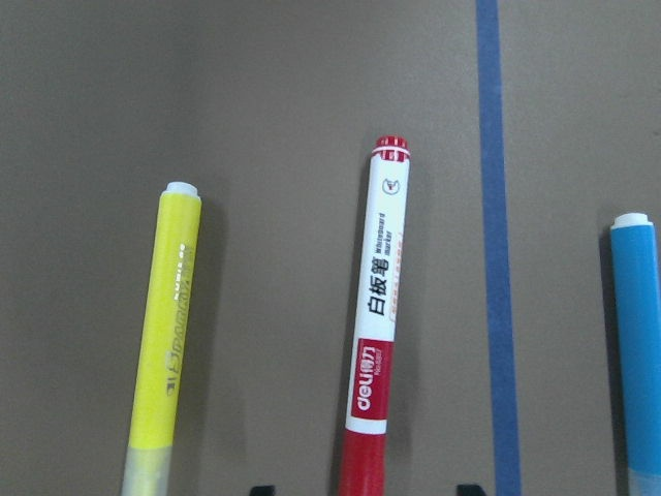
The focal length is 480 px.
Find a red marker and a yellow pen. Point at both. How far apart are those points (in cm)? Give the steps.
Red marker: pixel (364, 450), depth: about 17.0 cm
Yellow pen: pixel (178, 222), depth: about 18.1 cm
Gap in the image plane: about 10.7 cm
Depth gap = 18.1 - 17.0 = 1.1 cm
Distance = sqrt(gap in the image plane^2 + depth gap^2) = sqrt(10.7^2 + 1.1^2) = 10.8 cm
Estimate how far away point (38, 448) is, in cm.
17.9
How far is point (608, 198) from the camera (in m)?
0.202
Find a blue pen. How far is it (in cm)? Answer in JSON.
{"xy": [632, 231], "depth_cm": 18.7}
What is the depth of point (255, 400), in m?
0.185
